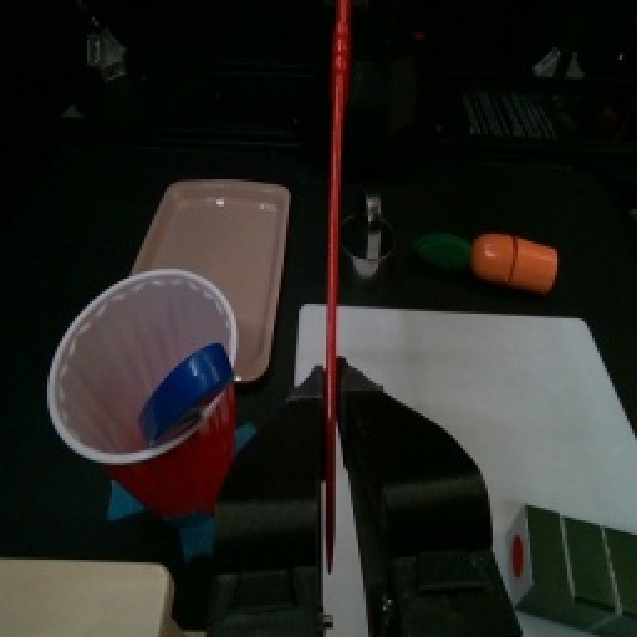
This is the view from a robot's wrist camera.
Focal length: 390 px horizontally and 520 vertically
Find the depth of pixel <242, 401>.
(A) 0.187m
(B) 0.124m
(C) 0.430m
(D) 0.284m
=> D
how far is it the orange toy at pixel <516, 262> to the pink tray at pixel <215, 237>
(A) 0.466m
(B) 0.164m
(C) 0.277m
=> C
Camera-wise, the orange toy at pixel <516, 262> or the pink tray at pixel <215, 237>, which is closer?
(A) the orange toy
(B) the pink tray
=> A
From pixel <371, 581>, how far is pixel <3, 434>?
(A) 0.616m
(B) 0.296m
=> B
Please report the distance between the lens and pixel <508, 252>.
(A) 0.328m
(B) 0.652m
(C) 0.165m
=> A
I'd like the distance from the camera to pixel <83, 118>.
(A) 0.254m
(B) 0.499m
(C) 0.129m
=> B
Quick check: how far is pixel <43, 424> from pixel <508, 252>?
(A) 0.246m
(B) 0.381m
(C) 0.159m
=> B
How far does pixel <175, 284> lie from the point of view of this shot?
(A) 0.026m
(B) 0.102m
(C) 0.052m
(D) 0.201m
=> D
